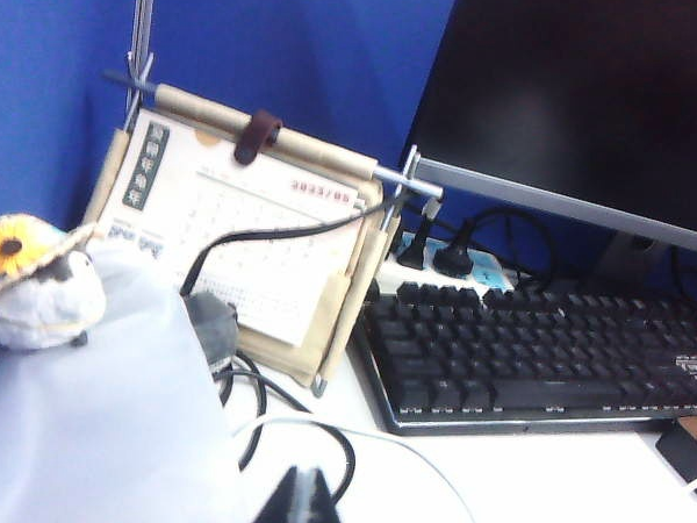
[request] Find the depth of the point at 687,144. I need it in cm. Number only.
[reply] 41.8
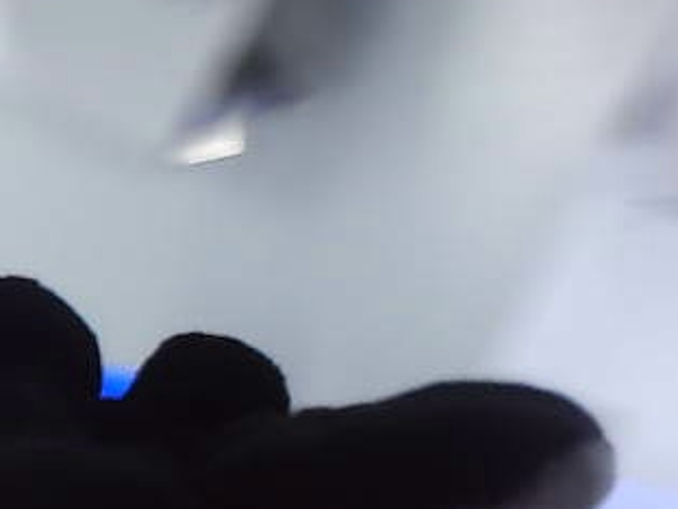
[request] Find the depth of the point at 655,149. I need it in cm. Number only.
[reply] 19.6
